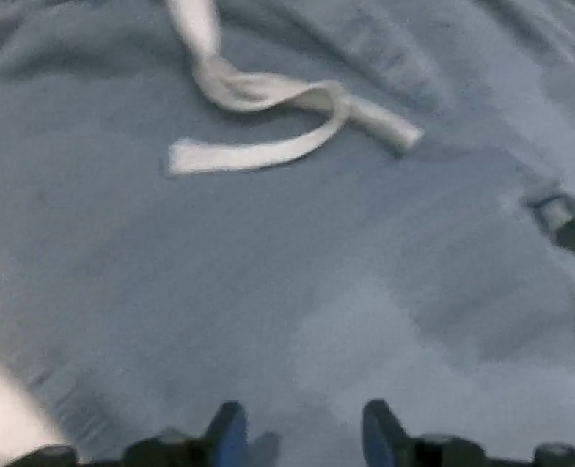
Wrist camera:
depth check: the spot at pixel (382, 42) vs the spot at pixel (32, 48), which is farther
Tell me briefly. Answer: Farther: the spot at pixel (382, 42)
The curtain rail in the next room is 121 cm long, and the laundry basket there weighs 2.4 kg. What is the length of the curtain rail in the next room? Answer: 121 cm
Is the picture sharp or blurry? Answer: Somewhat blurry
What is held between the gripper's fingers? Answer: Nothing is held between the fingers, which are apart.
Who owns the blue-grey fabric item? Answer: The photo can't show who owns it, so I can't tell.
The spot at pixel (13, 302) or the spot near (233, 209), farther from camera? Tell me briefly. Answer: The spot near (233, 209) is the farther one.
